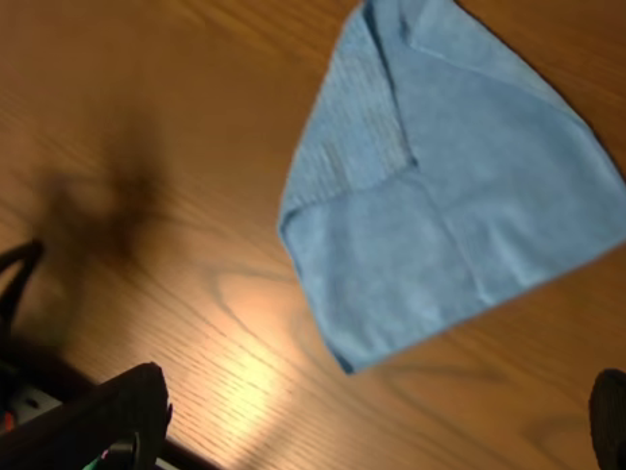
From the wrist camera, does the cloth at <456, 196> show up left or right of the gripper?
right

tcp to the cloth at <456, 196> along the approach axis, how far
I need it in meters. Digits only.
0.305

